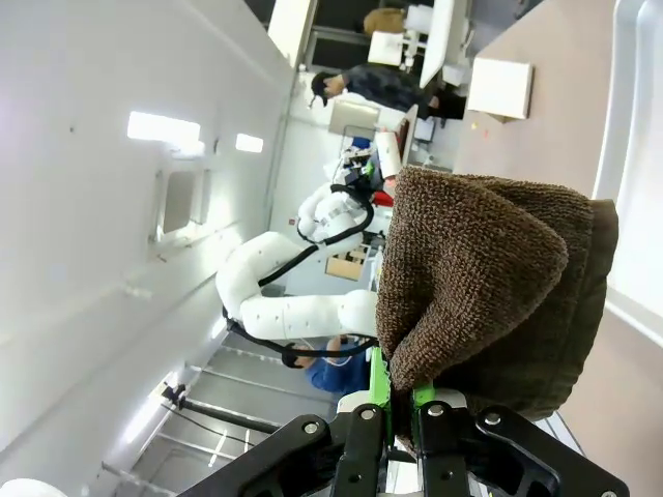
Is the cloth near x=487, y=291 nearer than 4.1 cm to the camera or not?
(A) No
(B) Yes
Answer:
A
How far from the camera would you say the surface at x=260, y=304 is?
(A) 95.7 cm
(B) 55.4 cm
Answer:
A
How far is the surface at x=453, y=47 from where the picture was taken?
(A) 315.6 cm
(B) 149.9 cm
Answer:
B
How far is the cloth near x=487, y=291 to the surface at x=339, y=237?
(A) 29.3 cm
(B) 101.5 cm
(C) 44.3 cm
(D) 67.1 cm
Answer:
B
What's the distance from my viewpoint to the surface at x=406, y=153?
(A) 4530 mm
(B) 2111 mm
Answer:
B
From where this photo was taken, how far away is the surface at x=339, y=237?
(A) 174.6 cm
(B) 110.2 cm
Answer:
B
